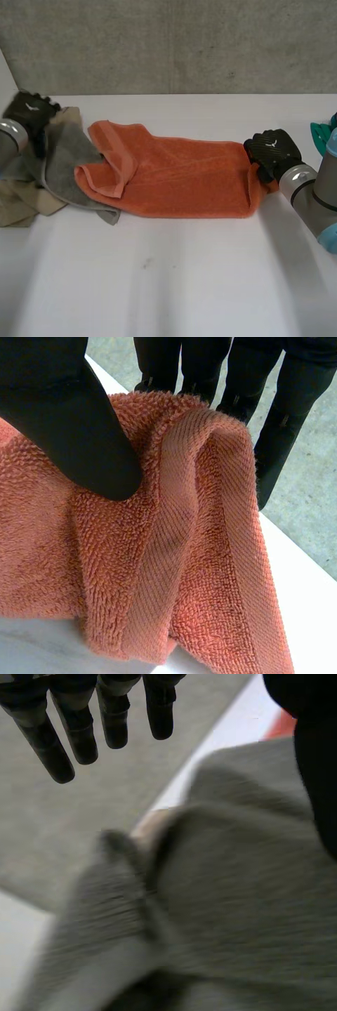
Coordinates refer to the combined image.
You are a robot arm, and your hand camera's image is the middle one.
[request] i need the depth for point (123, 375)
[reply] 67.6 centimetres
[request] i need the depth for point (309, 426)
[reply] 50.5 centimetres
[request] i need the depth for point (326, 586)
[reply] 45.1 centimetres
[request] i need the depth for point (333, 622)
[reply] 34.8 centimetres
[request] i need the depth for point (329, 611)
[reply] 36.7 centimetres
[request] i need the depth for point (52, 663)
[reply] 11.8 centimetres
